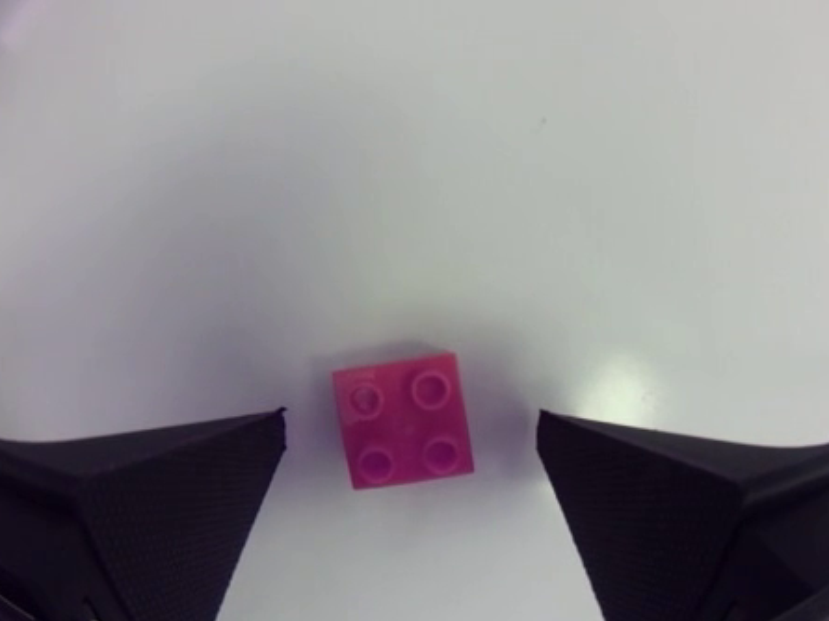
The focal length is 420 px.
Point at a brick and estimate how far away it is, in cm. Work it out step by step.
Pixel: (402, 419)
Opposite edges: (341, 431), (464, 411)
Size in the image = √((464 - 341)² + (431 - 411)²) = 125 px
True size ≈ 3.2 cm
Distance = focal length × true size / size in the image = 420 × 3.2 / 125 = 10.8 cm
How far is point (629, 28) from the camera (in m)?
0.131
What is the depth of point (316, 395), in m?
0.124
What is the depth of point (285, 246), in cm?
12.7
